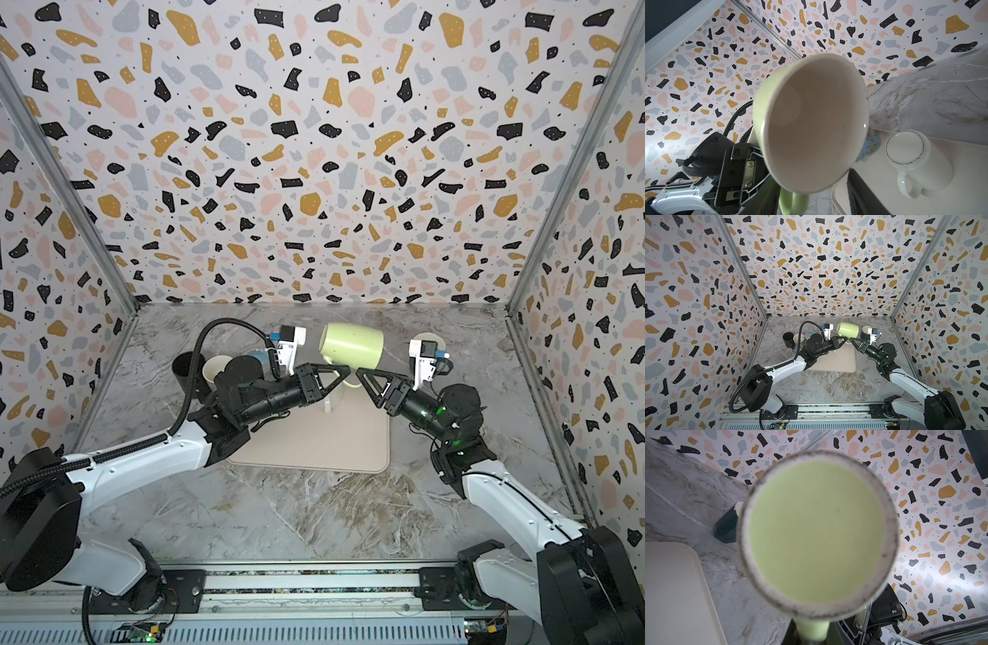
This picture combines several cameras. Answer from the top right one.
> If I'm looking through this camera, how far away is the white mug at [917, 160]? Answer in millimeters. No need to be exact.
209 mm
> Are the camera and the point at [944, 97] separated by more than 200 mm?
Yes
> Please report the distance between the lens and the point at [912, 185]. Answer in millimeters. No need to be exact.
237 mm
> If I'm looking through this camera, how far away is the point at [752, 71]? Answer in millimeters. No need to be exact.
764 mm
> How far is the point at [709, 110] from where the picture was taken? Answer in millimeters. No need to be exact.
674 mm
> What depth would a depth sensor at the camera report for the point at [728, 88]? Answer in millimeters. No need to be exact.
714 mm
